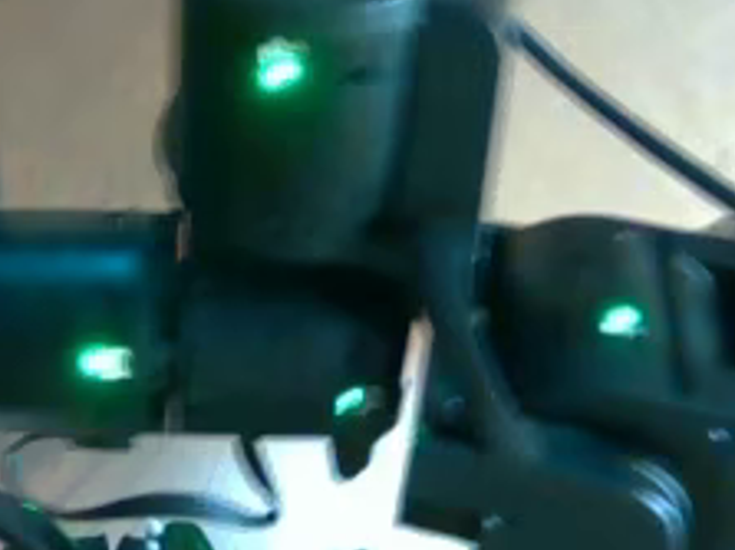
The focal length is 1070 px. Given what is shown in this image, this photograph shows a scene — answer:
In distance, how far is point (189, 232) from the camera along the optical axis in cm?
23.4

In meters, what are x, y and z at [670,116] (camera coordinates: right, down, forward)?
(0.210, -0.115, 0.833)

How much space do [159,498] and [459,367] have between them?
33.0 cm

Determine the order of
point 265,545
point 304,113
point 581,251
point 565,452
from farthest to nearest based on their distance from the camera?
point 265,545 > point 581,251 > point 565,452 > point 304,113

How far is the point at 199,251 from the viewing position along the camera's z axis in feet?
0.777

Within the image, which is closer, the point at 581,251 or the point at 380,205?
the point at 380,205

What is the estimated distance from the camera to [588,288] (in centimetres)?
24.9

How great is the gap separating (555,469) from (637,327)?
0.036 metres

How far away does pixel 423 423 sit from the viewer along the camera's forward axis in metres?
0.234

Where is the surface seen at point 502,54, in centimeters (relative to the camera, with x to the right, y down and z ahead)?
(2.4, -4.2, 21.0)

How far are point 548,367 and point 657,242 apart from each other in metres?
0.051

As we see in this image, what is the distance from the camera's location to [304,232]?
0.225 metres

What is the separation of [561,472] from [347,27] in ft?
0.320

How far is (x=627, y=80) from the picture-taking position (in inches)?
32.52

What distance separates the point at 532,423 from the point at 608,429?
1.4 centimetres

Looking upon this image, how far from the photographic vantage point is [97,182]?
2.017 ft

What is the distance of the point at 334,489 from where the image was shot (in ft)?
2.130

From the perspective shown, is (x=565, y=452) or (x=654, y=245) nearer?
(x=565, y=452)

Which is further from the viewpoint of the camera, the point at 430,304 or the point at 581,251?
the point at 581,251

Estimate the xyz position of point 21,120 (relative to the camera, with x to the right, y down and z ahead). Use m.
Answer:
(-0.197, -0.088, 0.585)

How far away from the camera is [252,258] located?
0.235m

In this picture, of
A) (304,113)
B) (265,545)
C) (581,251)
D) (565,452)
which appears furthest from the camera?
(265,545)
